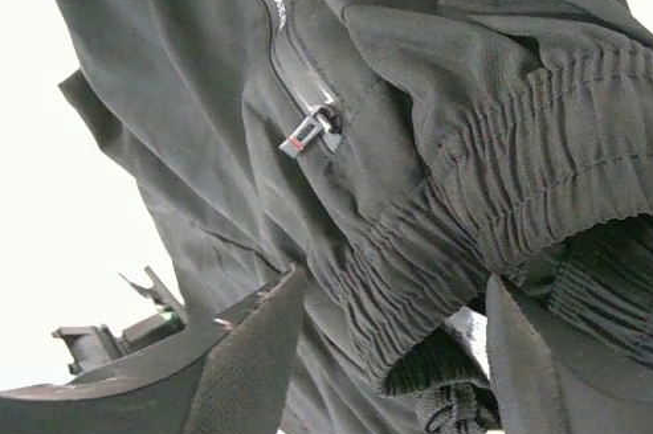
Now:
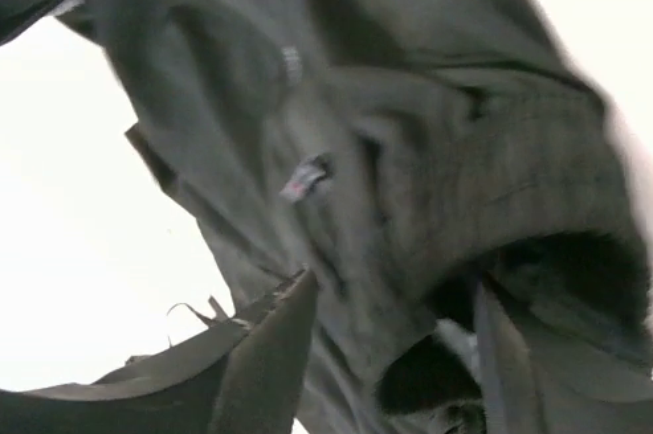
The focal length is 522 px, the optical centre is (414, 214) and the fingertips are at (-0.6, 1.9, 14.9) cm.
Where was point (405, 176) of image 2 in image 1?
[445, 134]
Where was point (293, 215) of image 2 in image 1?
[279, 175]
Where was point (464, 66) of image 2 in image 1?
[512, 15]
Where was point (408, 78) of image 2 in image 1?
[442, 24]
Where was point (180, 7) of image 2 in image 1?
out of view
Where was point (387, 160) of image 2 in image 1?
[417, 115]
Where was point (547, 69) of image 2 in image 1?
[611, 25]
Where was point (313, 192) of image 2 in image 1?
[312, 149]
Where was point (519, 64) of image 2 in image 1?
[581, 15]
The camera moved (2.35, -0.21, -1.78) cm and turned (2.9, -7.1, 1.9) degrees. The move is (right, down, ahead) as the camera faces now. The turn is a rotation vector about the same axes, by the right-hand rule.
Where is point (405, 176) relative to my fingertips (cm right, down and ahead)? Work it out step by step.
In image 1: (445, 134)
Lens distortion: small
With the camera's turn undone = (445, 134) rotated by (-2.9, 7.1, -1.9) degrees = (508, 158)
Shift in x = 508 - 405 = 103 px
Pixels from centre = 508 - 414 = 94 px
Depth = (focal length * move right - pixels from centre * move ahead) / shift = (522 * 2.35 - 94 * (-1.78)) / 103 = (1226.7 - (-167.32)) / 103 = 1394.02 / 103 = 13.5 cm
Right of the camera = (x - centre x) * depth / focal length = (405 - 414) * 13.5 / 522 = -0.2 cm
Down from the camera = (y - centre y) * depth / focal length = (176 - 214) * 13.5 / 522 = -1.0 cm
Offset = (right, down, depth) - fingertips = (-0.2, -1.0, 13.5) - (-0.6, 1.9, 14.9) = (0.4, -2.9, -1.4) cm
Between the fingers? no
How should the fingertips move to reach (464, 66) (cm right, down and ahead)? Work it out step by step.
In image 1: (512, 15)
Lens distortion: small
With the camera's turn undone = (512, 15) rotated by (-2.9, 7.1, -1.9) degrees = (572, 35)
Shift in x = 572 - 464 = 108 px
Pixels from centre = 572 - 414 = 158 px
Depth = (focal length * move right - pixels from centre * move ahead) / shift = (522 * 2.35 - 158 * (-1.78)) / 108 = (1226.7 - (-281.24)) / 108 = 1507.94 / 108 = 14.0 cm
Right of the camera = (x - centre x) * depth / focal length = (464 - 414) * 14.0 / 522 = 1.3 cm
Down from the camera = (y - centre y) * depth / focal length = (66 - 214) * 14.0 / 522 = -4.0 cm
Offset = (right, down, depth) - fingertips = (1.3, -4.0, 14.0) - (-0.6, 1.9, 14.9) = (1.9, -5.9, -0.9) cm
Between the fingers? no
